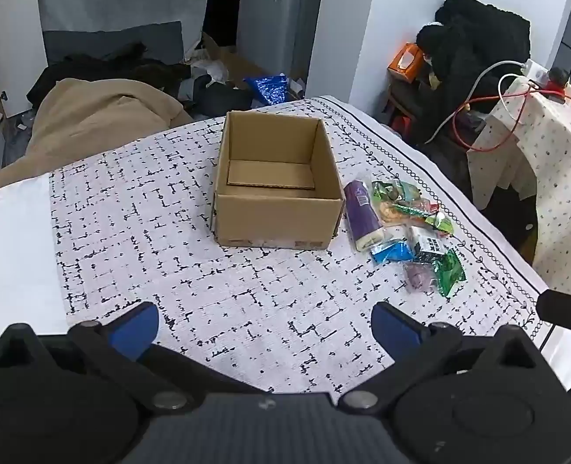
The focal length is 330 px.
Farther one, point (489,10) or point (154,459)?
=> point (489,10)
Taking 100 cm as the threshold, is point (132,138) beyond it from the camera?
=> No.
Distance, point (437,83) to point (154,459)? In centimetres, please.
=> 113.7
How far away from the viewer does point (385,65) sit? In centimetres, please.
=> 103.8
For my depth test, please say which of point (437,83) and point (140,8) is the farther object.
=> point (140,8)
